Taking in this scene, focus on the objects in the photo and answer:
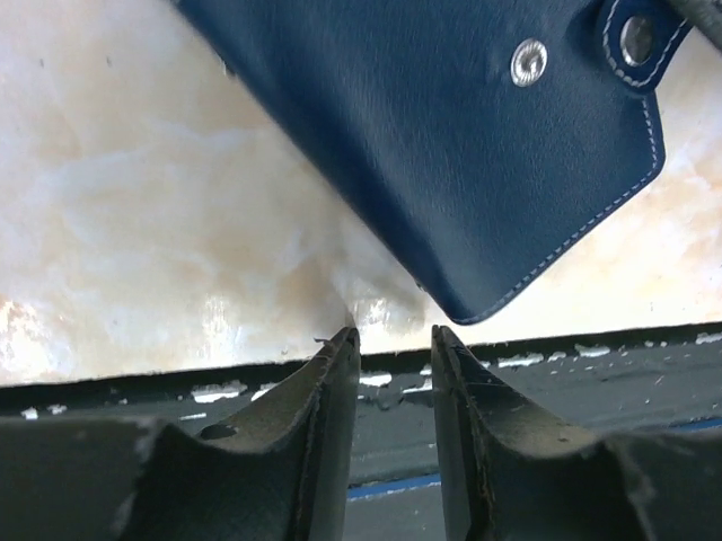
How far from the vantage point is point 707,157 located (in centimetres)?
14.5

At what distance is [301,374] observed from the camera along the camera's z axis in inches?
4.04

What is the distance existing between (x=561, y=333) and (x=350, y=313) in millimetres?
84

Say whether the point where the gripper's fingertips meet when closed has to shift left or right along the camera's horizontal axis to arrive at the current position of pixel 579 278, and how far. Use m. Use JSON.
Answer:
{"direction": "right", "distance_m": 0.066}

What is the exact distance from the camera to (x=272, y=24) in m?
0.09

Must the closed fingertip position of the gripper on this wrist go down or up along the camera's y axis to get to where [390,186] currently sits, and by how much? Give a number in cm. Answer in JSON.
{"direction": "up", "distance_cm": 3.8}

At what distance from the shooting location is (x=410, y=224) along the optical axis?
0.371ft

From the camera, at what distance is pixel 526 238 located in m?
0.12

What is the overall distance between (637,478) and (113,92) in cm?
10.7

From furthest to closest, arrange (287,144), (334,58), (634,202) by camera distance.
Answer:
(634,202), (287,144), (334,58)

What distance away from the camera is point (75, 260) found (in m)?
0.12

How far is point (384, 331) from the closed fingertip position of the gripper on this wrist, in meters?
0.006

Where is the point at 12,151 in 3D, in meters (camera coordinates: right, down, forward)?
(-0.069, -0.024, 0.101)

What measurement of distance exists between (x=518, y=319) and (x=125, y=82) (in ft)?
0.44

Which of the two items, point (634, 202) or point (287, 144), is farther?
point (634, 202)

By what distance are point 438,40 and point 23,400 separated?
5.48 inches

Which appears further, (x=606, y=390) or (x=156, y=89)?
(x=606, y=390)

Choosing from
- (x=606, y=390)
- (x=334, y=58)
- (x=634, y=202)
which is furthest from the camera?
(x=606, y=390)

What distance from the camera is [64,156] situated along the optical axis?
0.339 feet

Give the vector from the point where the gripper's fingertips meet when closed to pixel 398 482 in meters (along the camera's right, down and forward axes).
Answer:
(0.007, 0.069, 0.052)

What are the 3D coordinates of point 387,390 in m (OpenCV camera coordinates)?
(0.009, 0.042, 0.170)

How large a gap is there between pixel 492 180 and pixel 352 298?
54mm

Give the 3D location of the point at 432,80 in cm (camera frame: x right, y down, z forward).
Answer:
(1.4, -3.8, 9.6)

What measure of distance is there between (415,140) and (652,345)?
15.7 centimetres

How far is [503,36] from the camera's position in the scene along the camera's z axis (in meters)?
0.09

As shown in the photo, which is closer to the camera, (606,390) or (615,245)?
(615,245)

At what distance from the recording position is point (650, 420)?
23.0 centimetres
